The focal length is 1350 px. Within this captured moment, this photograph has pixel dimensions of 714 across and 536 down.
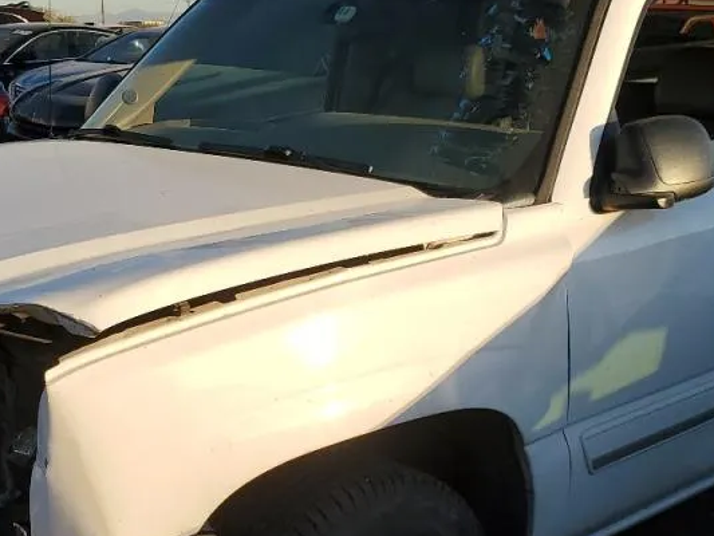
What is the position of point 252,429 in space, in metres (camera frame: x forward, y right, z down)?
(2.55, -0.20, 0.31)

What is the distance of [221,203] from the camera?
3.10m

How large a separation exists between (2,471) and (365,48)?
1.73 metres

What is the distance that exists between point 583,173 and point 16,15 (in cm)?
2091

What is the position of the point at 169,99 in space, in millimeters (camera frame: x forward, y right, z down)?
(4207, -574, -509)

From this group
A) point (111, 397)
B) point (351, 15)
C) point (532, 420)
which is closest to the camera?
point (111, 397)

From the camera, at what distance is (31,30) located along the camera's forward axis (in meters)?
17.7

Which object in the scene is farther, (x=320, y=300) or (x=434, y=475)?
(x=434, y=475)

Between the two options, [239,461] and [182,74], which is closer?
[239,461]

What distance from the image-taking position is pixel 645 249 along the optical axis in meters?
3.46

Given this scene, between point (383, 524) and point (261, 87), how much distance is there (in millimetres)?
1657

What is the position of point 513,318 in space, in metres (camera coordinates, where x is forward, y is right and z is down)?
(3.10, 0.36, 0.12)

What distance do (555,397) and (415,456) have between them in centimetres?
37

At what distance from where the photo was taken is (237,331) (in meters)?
2.55

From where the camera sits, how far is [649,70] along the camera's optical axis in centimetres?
428

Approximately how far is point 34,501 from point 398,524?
0.82m

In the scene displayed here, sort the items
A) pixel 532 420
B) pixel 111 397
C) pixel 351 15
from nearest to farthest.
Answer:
pixel 111 397 < pixel 532 420 < pixel 351 15

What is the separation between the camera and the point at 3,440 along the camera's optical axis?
2662 mm

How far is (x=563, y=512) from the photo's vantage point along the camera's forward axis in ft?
10.9

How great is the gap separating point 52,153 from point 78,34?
589 inches

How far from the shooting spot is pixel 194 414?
8.09 ft

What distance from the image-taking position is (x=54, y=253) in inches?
105

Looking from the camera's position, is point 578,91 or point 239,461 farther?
point 578,91
